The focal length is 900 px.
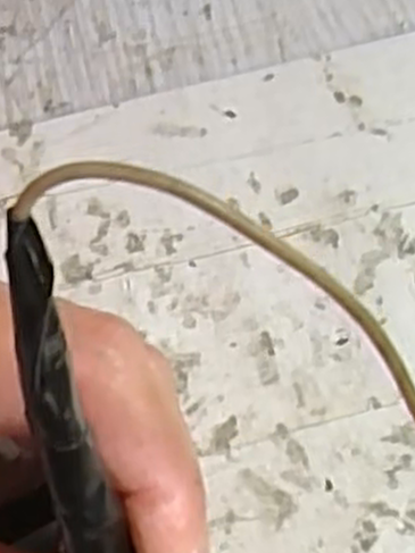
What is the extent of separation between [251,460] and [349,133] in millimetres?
93

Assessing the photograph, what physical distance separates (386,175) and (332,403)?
63mm

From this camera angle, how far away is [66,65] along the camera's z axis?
9.91 inches

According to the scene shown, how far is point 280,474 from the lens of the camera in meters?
0.203

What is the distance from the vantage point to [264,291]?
0.220m

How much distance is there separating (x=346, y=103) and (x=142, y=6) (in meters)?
0.069

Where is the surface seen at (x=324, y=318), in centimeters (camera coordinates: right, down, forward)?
(2.8, 1.0, 21.7)

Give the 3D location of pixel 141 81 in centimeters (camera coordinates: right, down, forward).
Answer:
(-1.9, -5.5, 24.9)

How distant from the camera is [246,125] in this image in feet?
0.793

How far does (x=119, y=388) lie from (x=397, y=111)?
0.142 meters

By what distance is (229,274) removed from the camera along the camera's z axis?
222mm

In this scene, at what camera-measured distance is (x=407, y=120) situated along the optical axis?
241 millimetres

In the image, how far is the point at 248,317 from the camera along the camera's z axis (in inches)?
8.55

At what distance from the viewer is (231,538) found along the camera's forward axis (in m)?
0.197

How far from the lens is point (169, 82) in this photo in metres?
0.249

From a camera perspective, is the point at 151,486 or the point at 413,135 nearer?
the point at 151,486

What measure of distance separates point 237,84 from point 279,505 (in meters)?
0.115

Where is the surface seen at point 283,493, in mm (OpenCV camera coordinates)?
(17, 47, 201)
